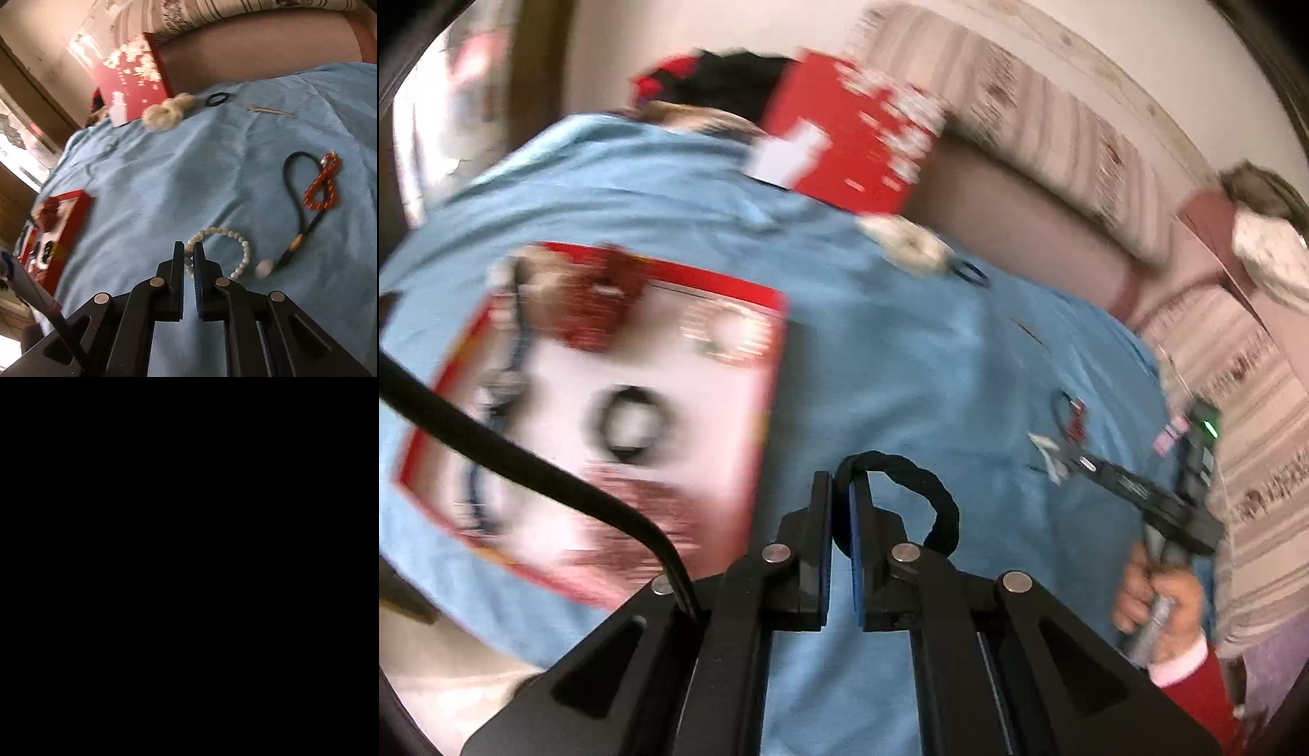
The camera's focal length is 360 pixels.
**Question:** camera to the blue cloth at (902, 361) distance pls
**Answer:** That's 13.3 inches.

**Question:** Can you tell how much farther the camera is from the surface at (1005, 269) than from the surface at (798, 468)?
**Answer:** 14.8 inches behind.

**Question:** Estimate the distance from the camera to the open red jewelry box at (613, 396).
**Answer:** Maybe 8.4 inches.

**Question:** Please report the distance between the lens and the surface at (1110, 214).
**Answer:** Looks like 18.3 inches.

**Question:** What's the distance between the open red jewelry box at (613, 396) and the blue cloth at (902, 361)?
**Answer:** About 10.0 inches.

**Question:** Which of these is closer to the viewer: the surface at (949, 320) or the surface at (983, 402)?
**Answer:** That would be the surface at (983, 402).

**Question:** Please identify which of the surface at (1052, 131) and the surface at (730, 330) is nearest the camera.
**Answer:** The closer one is the surface at (730, 330).

